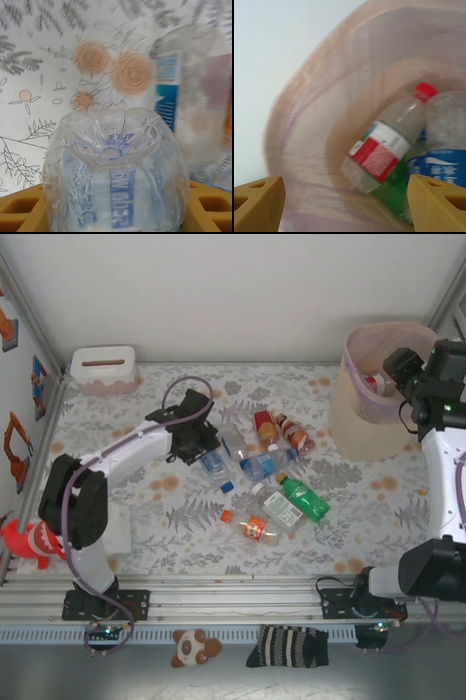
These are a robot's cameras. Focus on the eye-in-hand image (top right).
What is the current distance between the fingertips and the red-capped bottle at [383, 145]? 0.163m
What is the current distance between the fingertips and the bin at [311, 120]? 0.197m
